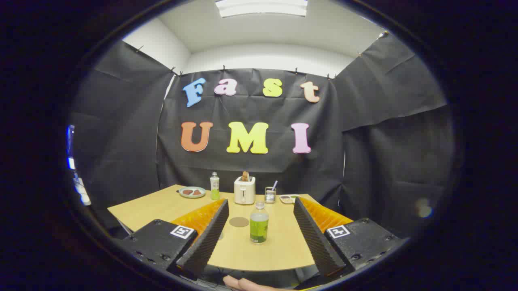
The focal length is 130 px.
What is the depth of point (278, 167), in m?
1.057
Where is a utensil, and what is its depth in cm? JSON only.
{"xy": [274, 185], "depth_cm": 89.8}
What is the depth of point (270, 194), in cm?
83.4
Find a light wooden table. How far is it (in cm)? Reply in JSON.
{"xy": [162, 208], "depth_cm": 45.9}
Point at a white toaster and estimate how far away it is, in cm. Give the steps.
Position in the image: (245, 190)
Endpoints: (234, 190), (255, 190)
Apparent span = 255 - 234 = 21 px
True span ≈ 12.9 cm
Depth = focal length * true span / apparent span = 130 * 12.9 / 21 = 79.9 cm
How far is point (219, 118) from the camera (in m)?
1.099
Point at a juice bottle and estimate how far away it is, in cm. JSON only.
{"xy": [259, 223], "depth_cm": 33.6}
